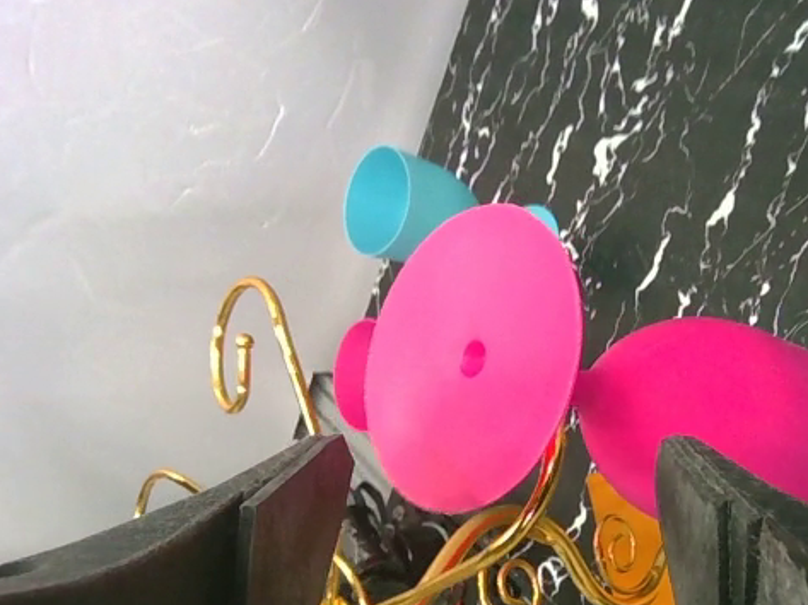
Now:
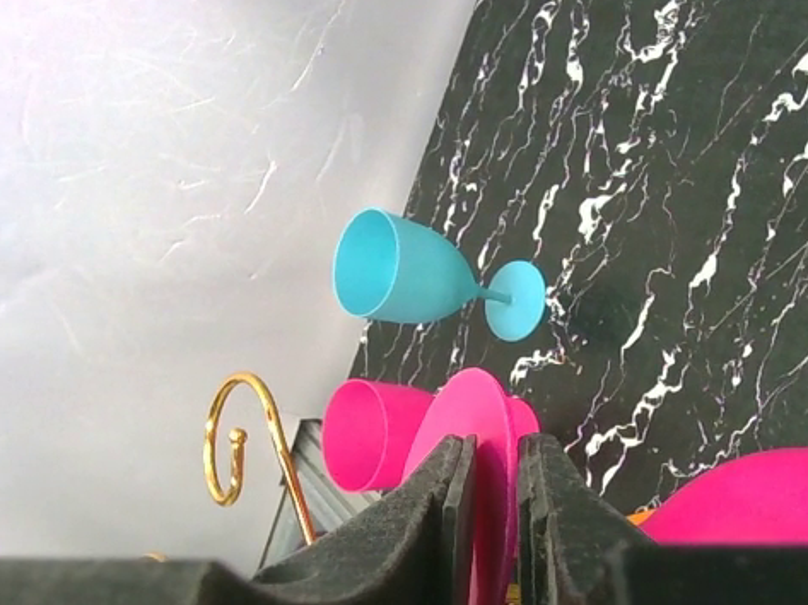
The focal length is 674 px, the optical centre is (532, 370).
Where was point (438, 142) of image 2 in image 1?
[450, 87]
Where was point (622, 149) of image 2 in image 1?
[638, 87]
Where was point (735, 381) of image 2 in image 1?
[752, 320]
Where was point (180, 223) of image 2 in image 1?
[190, 168]
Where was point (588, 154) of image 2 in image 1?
[603, 93]
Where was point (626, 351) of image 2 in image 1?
[640, 293]
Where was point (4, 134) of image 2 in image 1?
[10, 72]
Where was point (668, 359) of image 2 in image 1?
[684, 300]
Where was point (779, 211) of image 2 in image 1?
[800, 144]
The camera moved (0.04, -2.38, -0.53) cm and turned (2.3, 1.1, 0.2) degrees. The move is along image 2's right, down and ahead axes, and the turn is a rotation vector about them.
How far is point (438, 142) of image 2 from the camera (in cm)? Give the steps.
Same point in image 1: (450, 87)
Lens distortion: small
Corrected for the turn = (450, 87) rotated by (-2.3, -1.1, -0.2) degrees = (437, 118)
Parallax in y = 118 - 142 = -24 px
Pixels from centre = 118 - 370 = -252 px
Depth = (focal length * move down - pixels from centre * move ahead) / parallax = (674 * (-2.38) - (-252) * (-0.53)) / (-24) = (-1604.12 - 133.56) / (-24) = -1737.68 / (-24) = 72.4 cm
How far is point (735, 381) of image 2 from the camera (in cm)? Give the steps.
Same point in image 1: (752, 320)
Lens distortion: small
Corrected for the turn = (752, 320) rotated by (-2.3, -1.1, -0.2) degrees = (737, 347)
Parallax in y = 347 - 381 = -34 px
Pixels from centre = 347 - 370 = -23 px
Depth = (focal length * move down - pixels from centre * move ahead) / parallax = (674 * (-2.38) - (-23) * (-0.53)) / (-34) = (-1604.12 - 12.19) / (-34) = -1616.31 / (-34) = 47.5 cm
